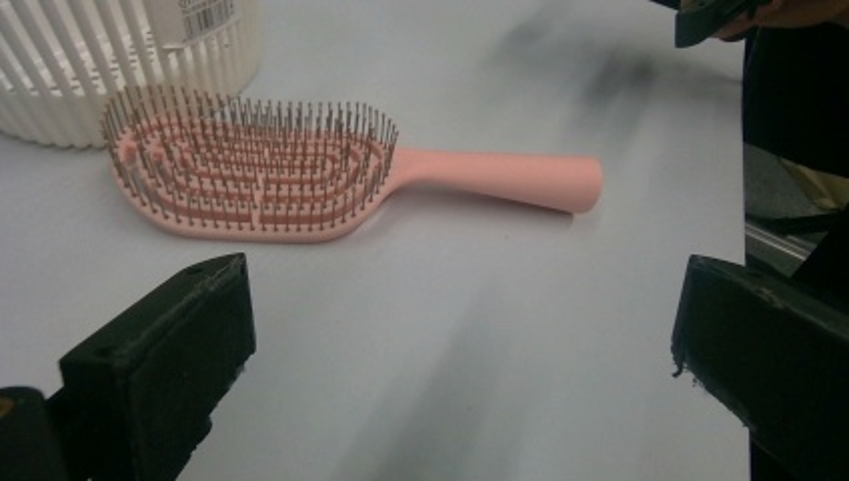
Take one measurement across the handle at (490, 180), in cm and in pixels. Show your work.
Physical size ≈ 10.1 cm
Edge pixels: (398, 176), (600, 185)
Apparent size = √((600 - 398)² + (185 - 176)²) = 202 px
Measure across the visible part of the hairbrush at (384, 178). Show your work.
Physical size ≈ 22.6 cm
Edge pixels: (111, 155), (598, 197)
Apparent size = √((598 - 111)² + (197 - 155)²) = 489 px
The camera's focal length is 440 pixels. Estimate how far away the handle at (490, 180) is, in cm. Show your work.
Depth = focal length × physical size / apparent size = 440 × 10.1 / 202 = 22.0 cm
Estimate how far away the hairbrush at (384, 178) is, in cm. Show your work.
Depth = focal length × physical size / apparent size = 440 × 22.6 / 489 = 20.3 cm
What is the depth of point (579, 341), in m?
0.19
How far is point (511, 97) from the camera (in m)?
0.30
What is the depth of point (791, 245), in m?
1.29
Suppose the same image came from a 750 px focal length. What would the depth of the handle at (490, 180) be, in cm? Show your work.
Depth = focal length × physical size / apparent size = 750 × 10.1 / 202 = 37.5 cm
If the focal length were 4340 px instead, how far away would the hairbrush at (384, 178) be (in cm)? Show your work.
Depth = focal length × physical size / apparent size = 4340 × 22.6 / 489 = 200.6 cm
